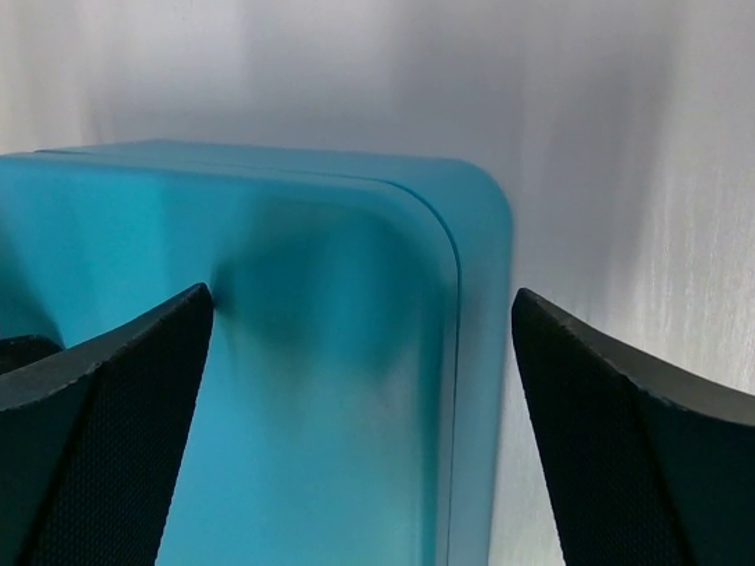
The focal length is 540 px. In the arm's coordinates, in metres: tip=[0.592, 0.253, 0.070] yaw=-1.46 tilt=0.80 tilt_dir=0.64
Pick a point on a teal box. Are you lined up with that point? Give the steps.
Teal box: at (343, 442)
Going straight down, the gripper lands at: (361, 298)
Error right in the image: about 0.003 m
Error up in the image: about -0.034 m
Image right, in the arm's axes = (cos(yaw), sin(yaw)) = (cos(-1.46), sin(-1.46)) = (0.111, -0.994)
Image up, in the arm's axes = (-sin(yaw), cos(yaw)) = (0.994, 0.111)
Move = error right * image right + error up * image up = 0.003 * (0.111, -0.994) + (-0.034) * (0.994, 0.111) = (-0.033, -0.007) m
New position = tip + move = (0.592, 0.253) + (-0.033, -0.007) = (0.559, 0.246) m
Distance to move = sqrt((-0.033)^2 + (-0.007)^2) = 0.034 m
Lined up (within 0.02 m)? 0.034 >= 0.02, so no
